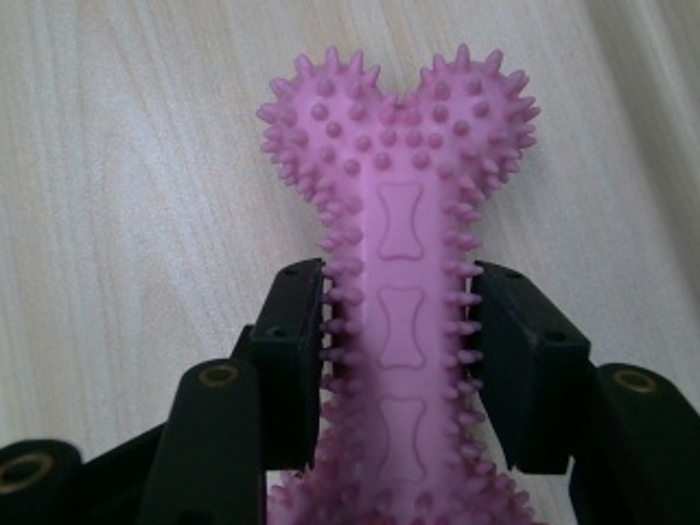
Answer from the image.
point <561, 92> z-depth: 12.3 cm
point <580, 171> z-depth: 12.0 cm
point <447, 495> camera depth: 7.3 cm
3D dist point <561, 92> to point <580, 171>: 2.1 cm
